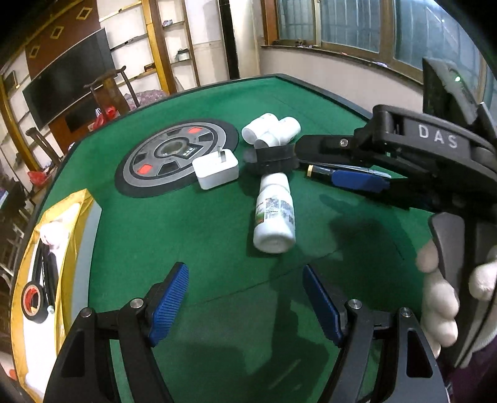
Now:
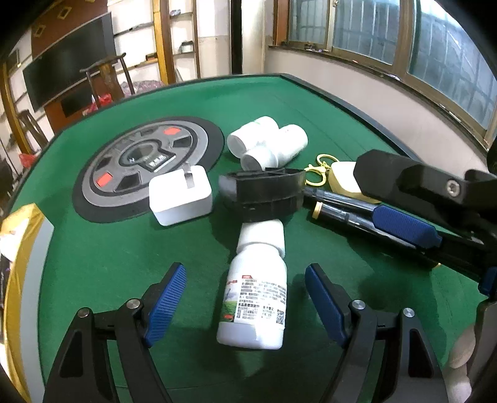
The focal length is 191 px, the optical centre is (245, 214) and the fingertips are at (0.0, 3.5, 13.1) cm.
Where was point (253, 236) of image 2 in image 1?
[269, 181]
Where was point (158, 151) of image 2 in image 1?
[187, 145]
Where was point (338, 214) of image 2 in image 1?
[325, 171]
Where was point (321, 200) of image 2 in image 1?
[312, 164]
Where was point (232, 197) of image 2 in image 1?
[254, 161]
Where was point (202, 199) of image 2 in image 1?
[233, 167]
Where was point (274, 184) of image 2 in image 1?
[279, 150]
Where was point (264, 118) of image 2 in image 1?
[267, 114]
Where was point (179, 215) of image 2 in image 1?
[216, 181]
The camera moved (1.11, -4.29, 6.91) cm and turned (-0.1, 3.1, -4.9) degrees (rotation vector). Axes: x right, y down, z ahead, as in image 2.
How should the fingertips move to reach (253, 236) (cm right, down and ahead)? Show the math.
Match in image 1: (269, 181)
Lens distortion: small
With the camera's turn undone = (269, 181) rotated by (0.1, -3.1, 4.9) degrees = (261, 183)
Disparity in y = 183 − 236 = -53 px
Pixels from centre = 183 − 214 = -31 px
Depth = (focal length × move down − pixels from centre × move ahead) ÷ disparity = (191 × (-4.29) − (-31) × 6.91) ÷ (-53) = (-819.39 − (-214.21)) ÷ (-53) = -605.18 ÷ (-53) = 11.4 cm
Right of the camera = (x − centre x) × depth ÷ focal length = (253 − 245) × 11.4 ÷ 191 = 0.5 cm
Down from the camera = (y − centre y) × depth ÷ focal length = (236 − 214) × 11.4 ÷ 191 = 1.3 cm
From the fingertips = (right, down, depth) − fingertips = (0.5, 1.3, 11.4) − (0.0, 3.5, 13.1) = (0.5, -2.2, -1.7) cm
Between the fingers? no
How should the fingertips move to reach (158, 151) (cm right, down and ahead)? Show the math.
Match in image 1: (187, 145)
Lens distortion: too large to triangulate
Estimated depth ≈ 21.9 cm
Right of the camera ≈ -11.2 cm
Down from the camera ≈ -8.1 cm
From the fingertips = (right, down, depth) − fingertips = (-11.2, -8.1, 21.9) − (0.0, 3.5, 13.1) = (-11.2, -11.6, 8.8) cm
Between the fingers? no
